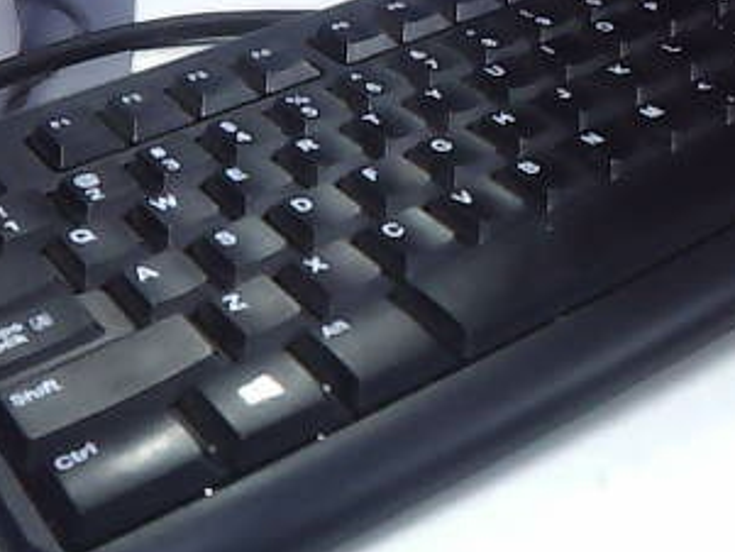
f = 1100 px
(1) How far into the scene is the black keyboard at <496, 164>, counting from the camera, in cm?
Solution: roughly 24.2cm
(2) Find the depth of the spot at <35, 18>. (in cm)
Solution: roughly 48.8cm
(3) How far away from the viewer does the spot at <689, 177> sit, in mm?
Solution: roughly 241mm
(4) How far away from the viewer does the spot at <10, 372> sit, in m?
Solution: roughly 0.195m
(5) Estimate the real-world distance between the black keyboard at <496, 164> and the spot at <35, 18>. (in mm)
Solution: roughly 315mm
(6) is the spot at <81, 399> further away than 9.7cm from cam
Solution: yes
